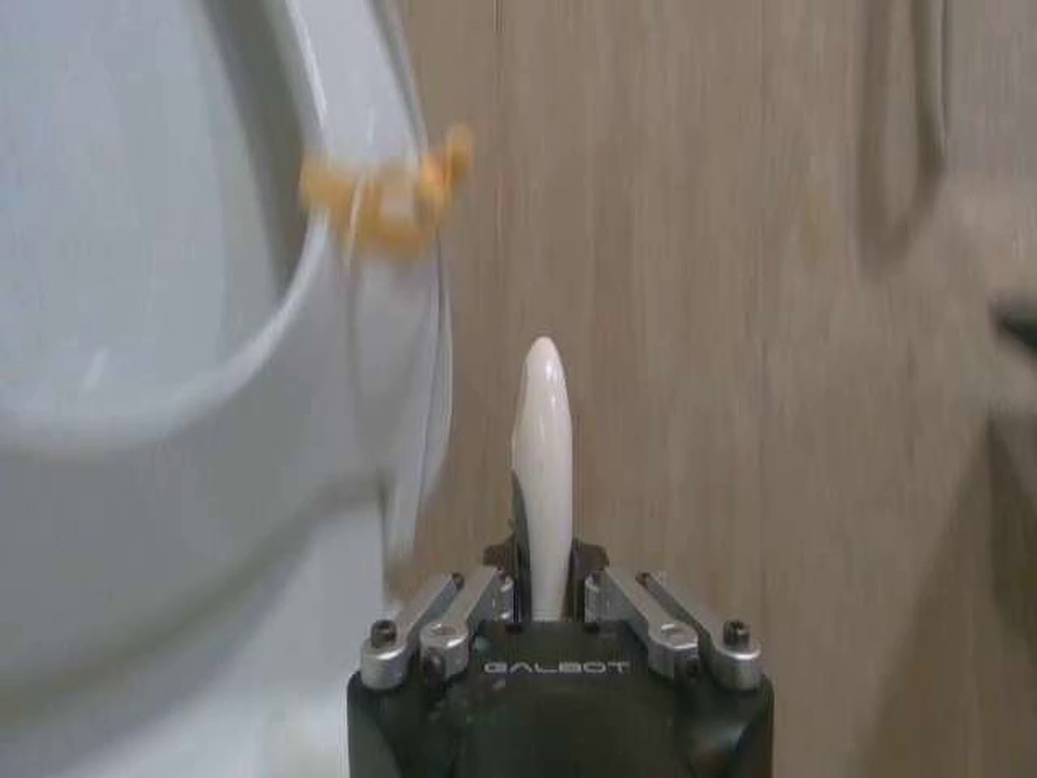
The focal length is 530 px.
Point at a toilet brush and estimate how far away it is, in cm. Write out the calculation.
Position in the image: (543, 469)
Edge pixels: (512, 479), (572, 479)
Size in the image = 572 - 512 = 60 px
Actual size ≈ 2.2 cm
Distance = focal length × actual size / size in the image = 530 × 2.2 / 60 = 19.4 cm
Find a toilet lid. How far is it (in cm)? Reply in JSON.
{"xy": [349, 243], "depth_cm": 26.1}
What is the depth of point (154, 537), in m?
0.19
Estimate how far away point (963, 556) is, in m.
0.41
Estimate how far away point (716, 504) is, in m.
0.50
